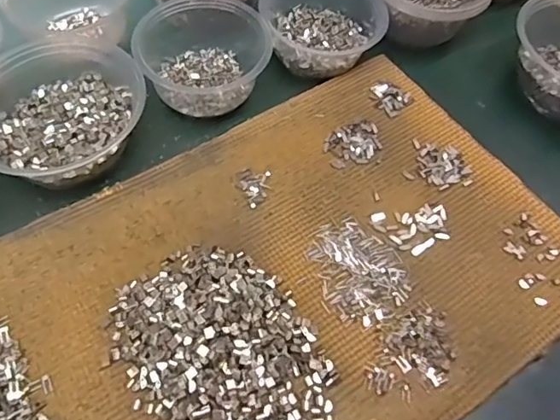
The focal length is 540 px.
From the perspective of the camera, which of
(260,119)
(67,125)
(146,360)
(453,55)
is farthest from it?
(453,55)

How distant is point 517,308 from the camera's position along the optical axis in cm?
39.3

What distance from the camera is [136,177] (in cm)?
42.4

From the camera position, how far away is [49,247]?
0.387 metres

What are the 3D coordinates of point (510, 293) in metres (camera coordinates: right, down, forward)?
(0.160, 0.056, 0.399)

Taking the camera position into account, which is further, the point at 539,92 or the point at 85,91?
the point at 539,92

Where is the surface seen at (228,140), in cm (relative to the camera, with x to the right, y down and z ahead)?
(-4.4, -5.9, 44.5)

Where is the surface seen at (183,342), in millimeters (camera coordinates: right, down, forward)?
(-62, 81, 349)

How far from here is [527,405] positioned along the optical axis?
36.8 centimetres

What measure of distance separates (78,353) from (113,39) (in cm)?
29.7

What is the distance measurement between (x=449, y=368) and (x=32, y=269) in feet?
0.949

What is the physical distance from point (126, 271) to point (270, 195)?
0.398 ft

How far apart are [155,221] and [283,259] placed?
10.1 centimetres

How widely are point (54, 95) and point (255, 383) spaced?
0.920ft

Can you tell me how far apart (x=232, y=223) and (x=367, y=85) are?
18.6 cm

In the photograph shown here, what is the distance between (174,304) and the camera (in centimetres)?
36.2

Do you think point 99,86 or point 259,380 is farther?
point 99,86

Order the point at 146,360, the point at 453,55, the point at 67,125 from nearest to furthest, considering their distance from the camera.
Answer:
the point at 146,360
the point at 67,125
the point at 453,55

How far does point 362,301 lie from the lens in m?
0.384

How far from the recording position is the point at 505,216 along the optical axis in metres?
0.428

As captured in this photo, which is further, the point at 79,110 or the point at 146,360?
the point at 79,110

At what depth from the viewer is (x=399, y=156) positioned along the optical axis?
449mm

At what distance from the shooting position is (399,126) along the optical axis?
1.520 ft
